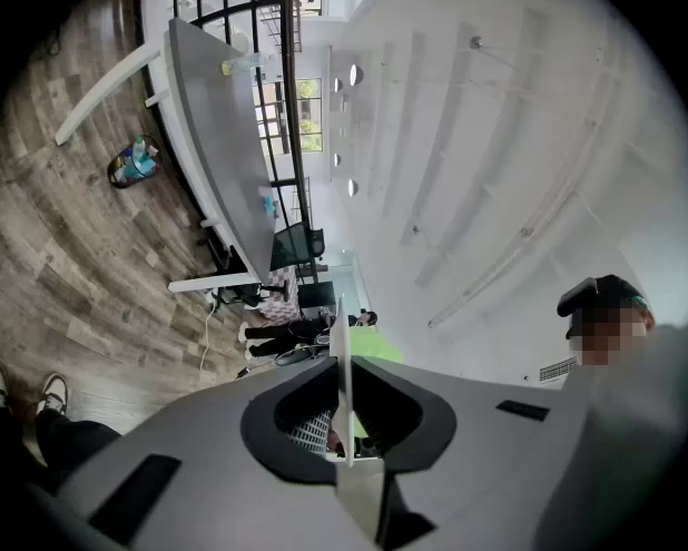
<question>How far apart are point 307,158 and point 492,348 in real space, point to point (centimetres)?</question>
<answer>775.4</answer>
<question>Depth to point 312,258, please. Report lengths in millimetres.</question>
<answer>1676</answer>
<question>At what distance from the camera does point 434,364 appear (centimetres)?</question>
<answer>298.4</answer>
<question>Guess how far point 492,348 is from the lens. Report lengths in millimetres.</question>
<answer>1835</answer>
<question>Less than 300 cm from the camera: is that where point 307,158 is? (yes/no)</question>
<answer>no</answer>
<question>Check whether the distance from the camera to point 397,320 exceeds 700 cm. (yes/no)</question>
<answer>no</answer>
